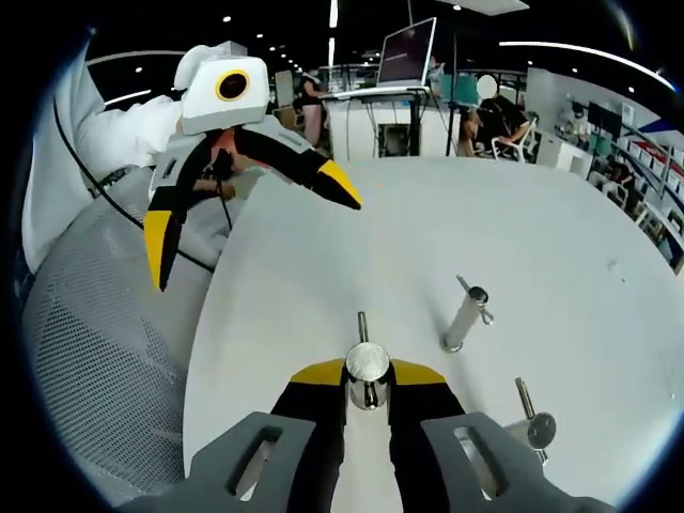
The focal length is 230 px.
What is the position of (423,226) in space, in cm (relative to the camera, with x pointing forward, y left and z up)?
(27.4, -8.6, 4.5)

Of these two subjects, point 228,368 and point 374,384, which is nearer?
point 374,384

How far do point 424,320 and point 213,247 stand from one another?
265mm

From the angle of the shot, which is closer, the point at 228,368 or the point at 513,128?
the point at 228,368

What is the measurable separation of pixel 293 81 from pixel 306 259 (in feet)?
15.283

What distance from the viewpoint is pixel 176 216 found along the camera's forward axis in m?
0.110

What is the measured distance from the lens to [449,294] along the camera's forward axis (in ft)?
0.634

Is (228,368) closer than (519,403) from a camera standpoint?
No

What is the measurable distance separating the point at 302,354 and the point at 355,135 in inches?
79.79

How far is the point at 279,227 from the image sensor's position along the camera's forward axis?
0.291m

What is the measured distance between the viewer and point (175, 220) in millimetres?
109

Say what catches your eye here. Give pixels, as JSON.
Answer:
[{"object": "mesh chair", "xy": [96, 321]}]

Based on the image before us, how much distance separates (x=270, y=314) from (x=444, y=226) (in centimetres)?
22.6

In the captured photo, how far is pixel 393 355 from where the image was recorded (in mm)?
156

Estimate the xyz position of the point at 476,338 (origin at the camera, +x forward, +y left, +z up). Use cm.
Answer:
(15.8, -9.8, -6.2)

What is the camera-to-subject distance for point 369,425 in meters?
0.118

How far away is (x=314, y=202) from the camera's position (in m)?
0.335

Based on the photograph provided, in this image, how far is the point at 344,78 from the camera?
3.311 m
